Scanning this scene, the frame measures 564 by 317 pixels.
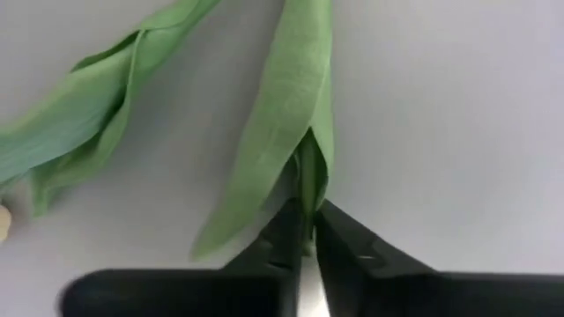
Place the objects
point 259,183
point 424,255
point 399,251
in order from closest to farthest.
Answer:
point 399,251
point 259,183
point 424,255

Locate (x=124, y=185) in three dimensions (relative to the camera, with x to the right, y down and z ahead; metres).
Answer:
(-0.056, 0.009, 0.099)

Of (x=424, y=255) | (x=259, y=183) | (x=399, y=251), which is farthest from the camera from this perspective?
(x=424, y=255)

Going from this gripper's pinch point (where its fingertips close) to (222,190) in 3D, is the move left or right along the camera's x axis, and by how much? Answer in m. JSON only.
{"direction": "left", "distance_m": 0.032}

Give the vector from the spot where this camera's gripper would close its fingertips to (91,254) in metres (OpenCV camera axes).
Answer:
(-0.088, 0.019, 0.004)

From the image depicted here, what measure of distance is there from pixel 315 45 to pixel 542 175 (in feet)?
0.301

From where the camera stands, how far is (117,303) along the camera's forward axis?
1.40 inches

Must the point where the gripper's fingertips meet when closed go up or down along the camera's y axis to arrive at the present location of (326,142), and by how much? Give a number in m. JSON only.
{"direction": "up", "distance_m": 0.024}

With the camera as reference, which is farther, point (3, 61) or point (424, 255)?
point (424, 255)

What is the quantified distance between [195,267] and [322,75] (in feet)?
0.299

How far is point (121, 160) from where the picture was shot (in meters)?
0.096

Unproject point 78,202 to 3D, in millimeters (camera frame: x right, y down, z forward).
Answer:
(-74, 16, 103)

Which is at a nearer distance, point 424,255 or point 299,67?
point 299,67

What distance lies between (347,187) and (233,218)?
0.041 m

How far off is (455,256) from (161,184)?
0.387 feet

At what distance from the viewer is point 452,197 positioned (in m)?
0.102

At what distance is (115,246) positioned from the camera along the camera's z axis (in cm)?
11.2

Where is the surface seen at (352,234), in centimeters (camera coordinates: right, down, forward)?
(1.8, 1.9, 7.5)

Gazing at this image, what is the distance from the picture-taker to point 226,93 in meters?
0.088

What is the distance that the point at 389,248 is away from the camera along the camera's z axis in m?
0.067

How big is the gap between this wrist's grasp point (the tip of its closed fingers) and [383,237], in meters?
0.031

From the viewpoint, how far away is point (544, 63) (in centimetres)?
8.0

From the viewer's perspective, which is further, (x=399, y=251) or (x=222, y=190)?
(x=222, y=190)

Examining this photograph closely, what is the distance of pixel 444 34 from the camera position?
7.7 centimetres

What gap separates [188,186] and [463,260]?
0.113 m

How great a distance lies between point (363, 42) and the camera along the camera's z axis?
0.255 feet

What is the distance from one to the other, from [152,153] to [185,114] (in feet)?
0.059
